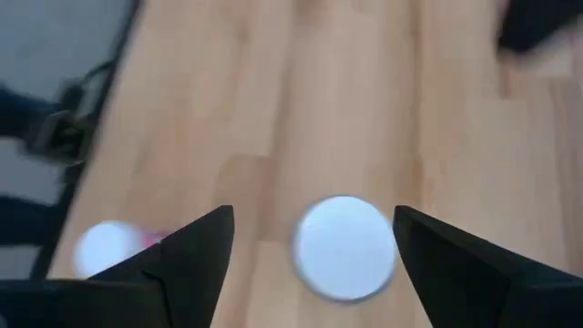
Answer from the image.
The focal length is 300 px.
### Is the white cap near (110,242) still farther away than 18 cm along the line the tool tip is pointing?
Nope

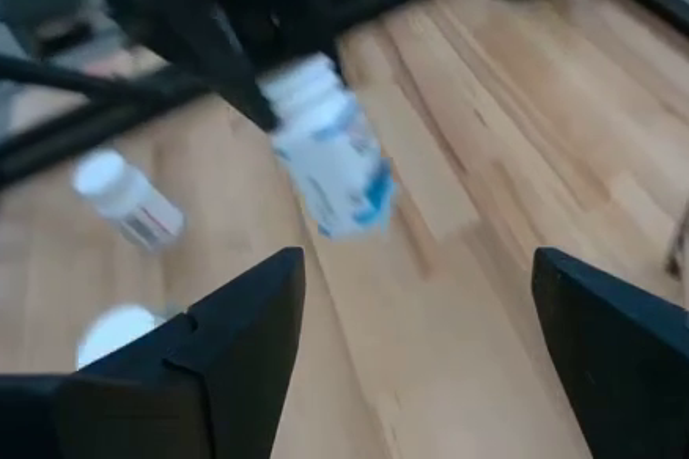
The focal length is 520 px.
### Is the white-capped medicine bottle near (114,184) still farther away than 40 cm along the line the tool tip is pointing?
Nope

